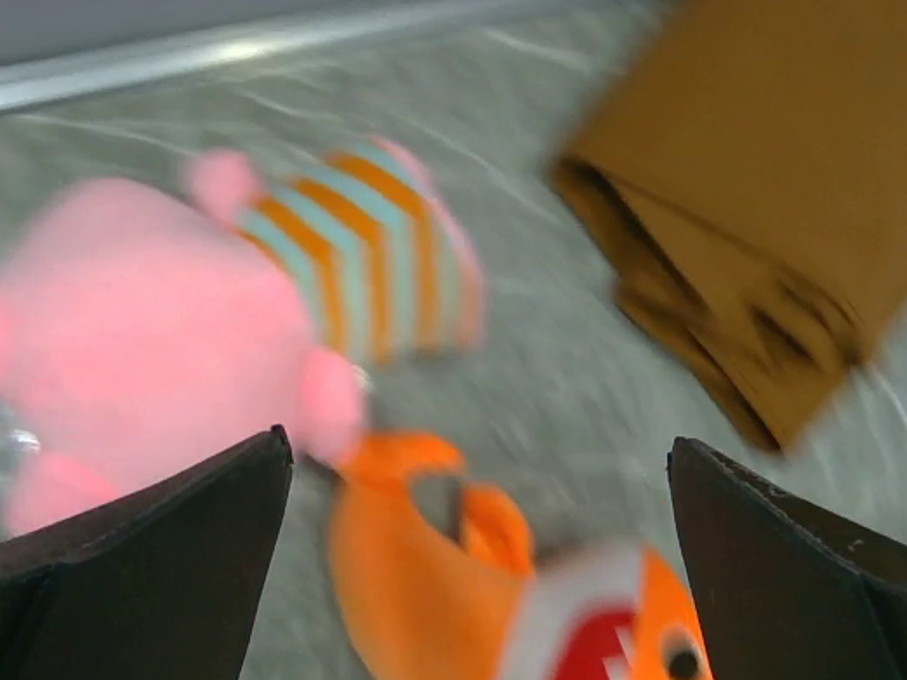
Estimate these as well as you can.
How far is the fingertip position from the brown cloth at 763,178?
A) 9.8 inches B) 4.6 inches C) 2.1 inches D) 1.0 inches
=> A
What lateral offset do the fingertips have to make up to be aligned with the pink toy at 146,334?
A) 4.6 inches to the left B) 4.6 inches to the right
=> A
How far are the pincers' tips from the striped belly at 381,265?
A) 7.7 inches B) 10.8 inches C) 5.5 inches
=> C
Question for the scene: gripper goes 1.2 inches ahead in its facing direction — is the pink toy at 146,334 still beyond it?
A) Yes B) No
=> A
